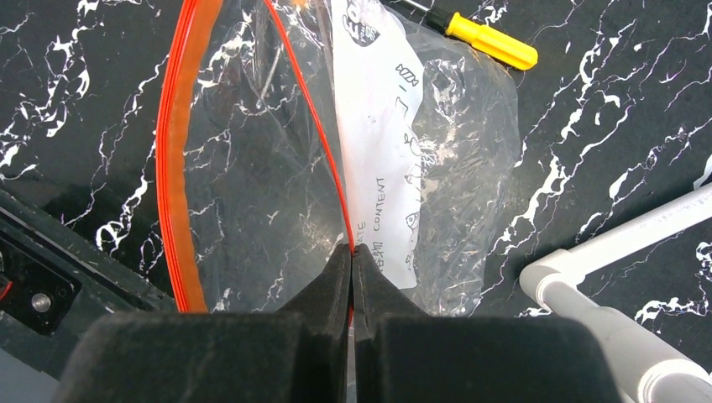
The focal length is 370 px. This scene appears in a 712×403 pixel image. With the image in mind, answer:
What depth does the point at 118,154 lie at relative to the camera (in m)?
0.357

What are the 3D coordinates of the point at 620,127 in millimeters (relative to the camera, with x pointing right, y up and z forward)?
(239, 71, 326)

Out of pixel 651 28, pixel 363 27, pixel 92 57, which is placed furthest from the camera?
pixel 92 57

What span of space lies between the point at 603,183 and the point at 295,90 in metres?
0.294

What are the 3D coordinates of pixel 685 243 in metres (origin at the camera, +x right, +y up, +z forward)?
(0.306, -0.035, 0.334)

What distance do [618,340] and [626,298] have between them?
18.5 centimetres

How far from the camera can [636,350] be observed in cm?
18.7

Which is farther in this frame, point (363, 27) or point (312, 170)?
point (312, 170)

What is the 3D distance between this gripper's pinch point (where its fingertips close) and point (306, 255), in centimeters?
21.5

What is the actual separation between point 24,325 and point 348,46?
0.468m

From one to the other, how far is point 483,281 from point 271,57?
28.5 centimetres

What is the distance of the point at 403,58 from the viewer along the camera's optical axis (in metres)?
0.149

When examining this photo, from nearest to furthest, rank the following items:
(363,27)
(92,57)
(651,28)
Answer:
(363,27)
(651,28)
(92,57)

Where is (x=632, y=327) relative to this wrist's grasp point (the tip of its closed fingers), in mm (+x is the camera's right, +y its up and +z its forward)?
(157, -50, 53)

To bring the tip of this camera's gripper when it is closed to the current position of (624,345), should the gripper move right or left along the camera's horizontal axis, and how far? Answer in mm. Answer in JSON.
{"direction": "right", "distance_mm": 146}

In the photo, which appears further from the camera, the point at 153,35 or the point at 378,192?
the point at 153,35

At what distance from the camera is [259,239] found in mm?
358

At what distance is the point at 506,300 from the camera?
0.351m

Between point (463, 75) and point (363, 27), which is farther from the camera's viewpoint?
point (463, 75)

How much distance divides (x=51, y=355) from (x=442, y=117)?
0.476m

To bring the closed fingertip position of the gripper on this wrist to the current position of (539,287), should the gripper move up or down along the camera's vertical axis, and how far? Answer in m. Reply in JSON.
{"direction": "down", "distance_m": 0.049}

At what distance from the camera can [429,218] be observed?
34.6 cm

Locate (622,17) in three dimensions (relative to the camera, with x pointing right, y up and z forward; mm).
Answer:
(232, 164, 314)

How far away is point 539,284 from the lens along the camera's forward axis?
0.980 feet

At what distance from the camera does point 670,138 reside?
324mm

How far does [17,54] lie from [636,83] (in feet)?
1.907

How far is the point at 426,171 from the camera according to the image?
340 mm
